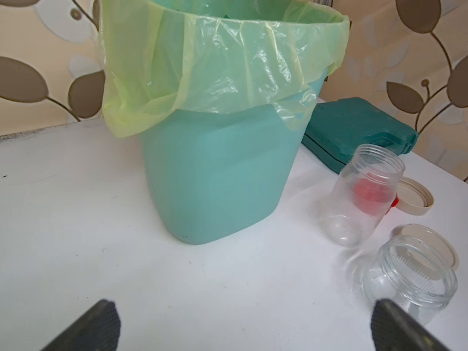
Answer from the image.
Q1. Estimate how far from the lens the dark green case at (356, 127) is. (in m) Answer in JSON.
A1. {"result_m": 0.554}

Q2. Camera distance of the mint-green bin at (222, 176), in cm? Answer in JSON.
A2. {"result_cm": 27.3}

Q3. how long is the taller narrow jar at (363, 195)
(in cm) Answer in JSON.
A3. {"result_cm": 14.2}

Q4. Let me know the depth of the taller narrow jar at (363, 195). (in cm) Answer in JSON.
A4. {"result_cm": 33.0}

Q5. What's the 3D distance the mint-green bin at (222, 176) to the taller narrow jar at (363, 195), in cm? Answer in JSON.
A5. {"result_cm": 18.5}

